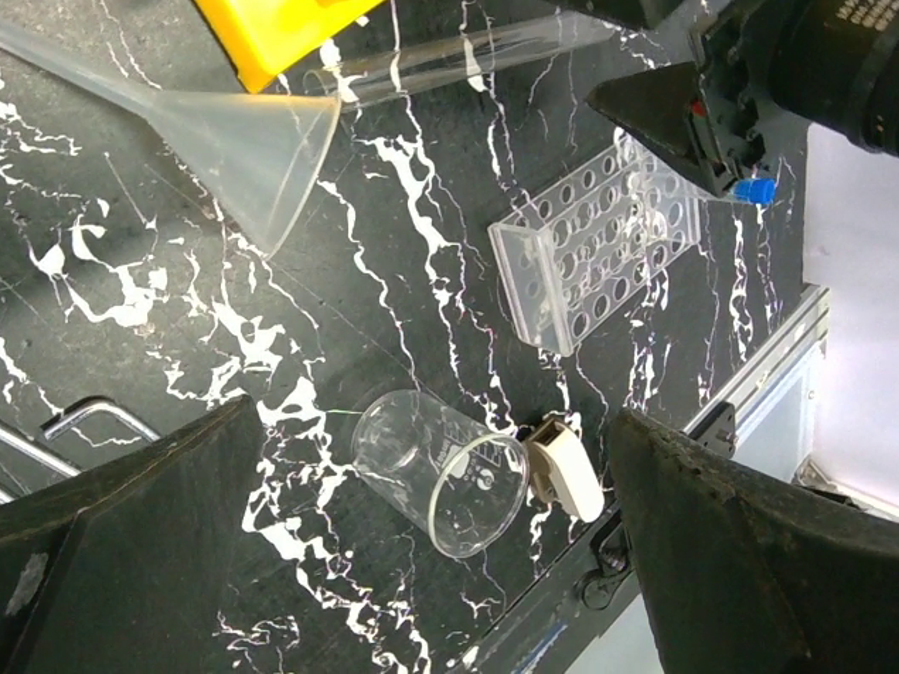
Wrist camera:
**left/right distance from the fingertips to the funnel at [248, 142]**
It comes to 7.0 centimetres left.

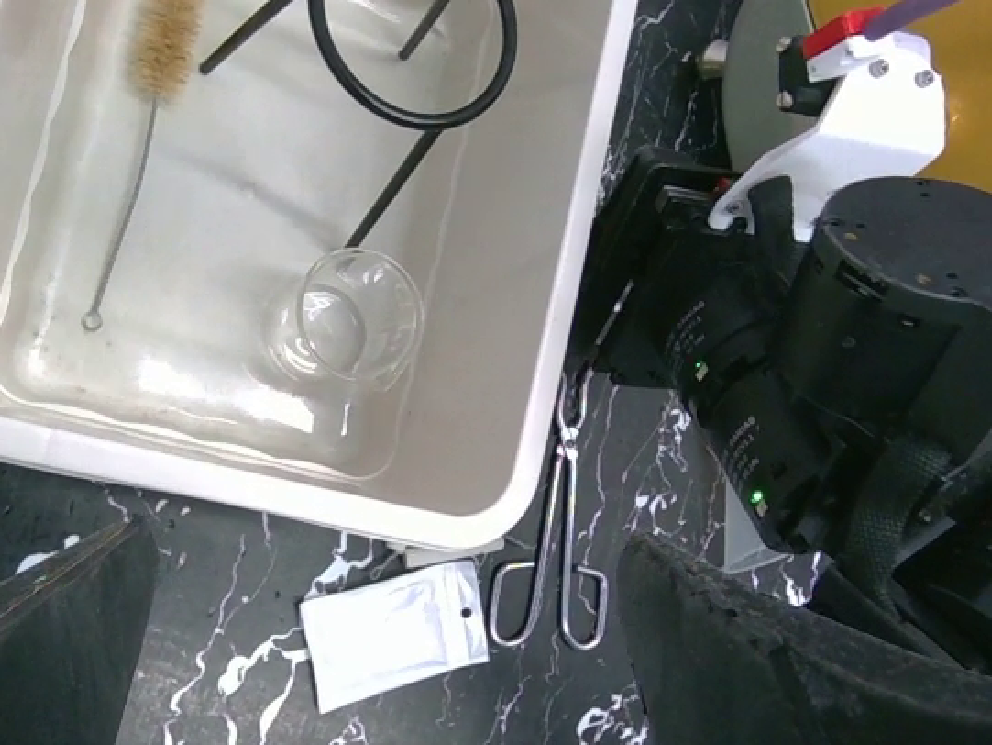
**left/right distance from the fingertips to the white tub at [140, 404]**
It comes to 11.6 centimetres left.

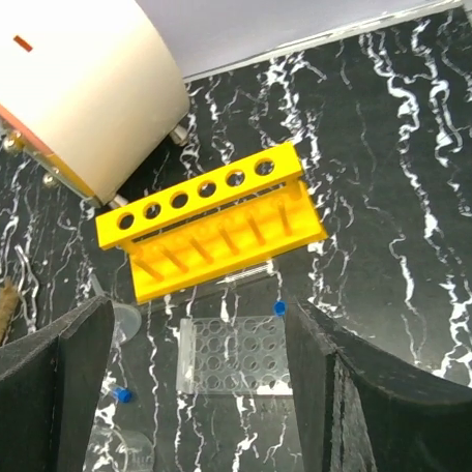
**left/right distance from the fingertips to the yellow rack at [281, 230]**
It comes to 8.2 centimetres right.

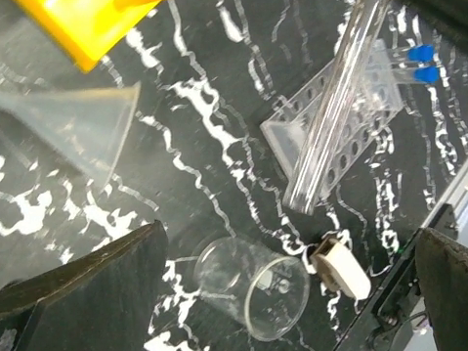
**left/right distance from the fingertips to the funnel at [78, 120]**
It comes to 12.3 centimetres left.

